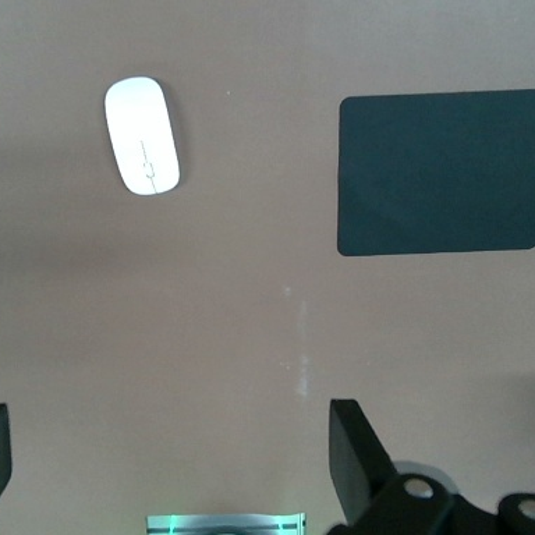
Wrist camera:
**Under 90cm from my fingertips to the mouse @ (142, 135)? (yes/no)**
yes

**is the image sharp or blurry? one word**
Sharp

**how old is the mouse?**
Can't tell its age from a photo.

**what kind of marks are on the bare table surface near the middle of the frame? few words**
faint whitish smudges

